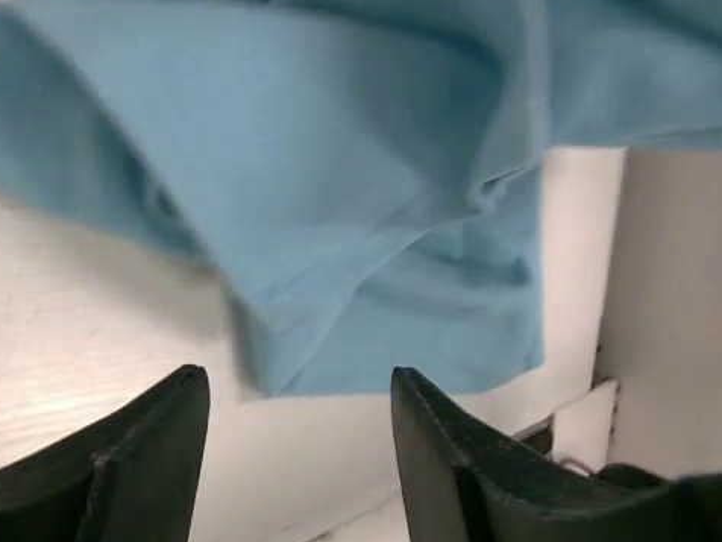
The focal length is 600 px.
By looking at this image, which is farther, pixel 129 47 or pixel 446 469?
pixel 129 47

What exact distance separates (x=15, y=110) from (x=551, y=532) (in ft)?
0.72

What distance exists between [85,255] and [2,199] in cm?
4.0

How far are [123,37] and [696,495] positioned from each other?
21.0 cm

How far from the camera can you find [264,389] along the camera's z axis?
32.5 centimetres

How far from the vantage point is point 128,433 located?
94mm

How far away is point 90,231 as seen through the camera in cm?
24.6

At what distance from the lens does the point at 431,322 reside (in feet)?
1.40

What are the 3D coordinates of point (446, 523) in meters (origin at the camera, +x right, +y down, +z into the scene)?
(0.012, 0.035, 0.081)

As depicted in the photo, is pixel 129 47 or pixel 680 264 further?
pixel 680 264

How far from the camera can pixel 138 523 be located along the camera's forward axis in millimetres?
86

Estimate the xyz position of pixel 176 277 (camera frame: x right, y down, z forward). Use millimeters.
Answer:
(-89, 3, 281)

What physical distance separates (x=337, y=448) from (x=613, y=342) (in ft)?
1.72

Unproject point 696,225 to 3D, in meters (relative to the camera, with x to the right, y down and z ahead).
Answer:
(0.390, -0.052, 0.717)

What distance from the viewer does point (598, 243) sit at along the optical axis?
2.354 feet

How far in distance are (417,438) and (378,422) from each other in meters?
0.33

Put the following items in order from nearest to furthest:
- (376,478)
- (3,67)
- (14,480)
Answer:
(14,480) < (3,67) < (376,478)

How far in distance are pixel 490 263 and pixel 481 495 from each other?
14.92 inches

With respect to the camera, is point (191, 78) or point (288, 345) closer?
point (191, 78)

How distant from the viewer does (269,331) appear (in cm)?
31.4

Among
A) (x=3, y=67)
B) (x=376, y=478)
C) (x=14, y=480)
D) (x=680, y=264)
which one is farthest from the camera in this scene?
(x=680, y=264)

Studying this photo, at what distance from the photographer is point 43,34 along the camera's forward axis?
185 mm

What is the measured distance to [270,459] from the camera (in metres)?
0.34
